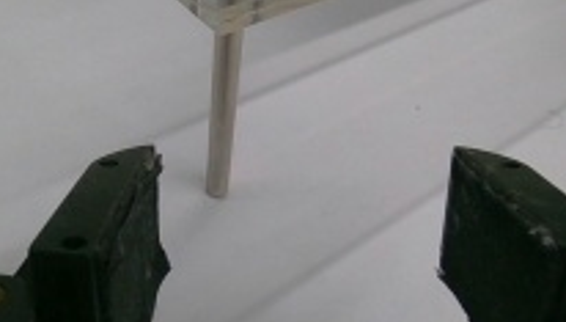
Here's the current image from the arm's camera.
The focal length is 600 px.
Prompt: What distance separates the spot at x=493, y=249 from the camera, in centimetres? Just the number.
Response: 8.9

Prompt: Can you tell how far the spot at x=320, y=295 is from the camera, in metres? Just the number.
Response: 0.152

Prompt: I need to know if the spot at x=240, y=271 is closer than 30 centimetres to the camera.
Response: yes

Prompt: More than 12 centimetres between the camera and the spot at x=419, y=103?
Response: yes

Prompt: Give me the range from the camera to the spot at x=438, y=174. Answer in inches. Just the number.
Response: 7.4

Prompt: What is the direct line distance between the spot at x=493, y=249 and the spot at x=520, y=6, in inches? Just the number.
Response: 7.7

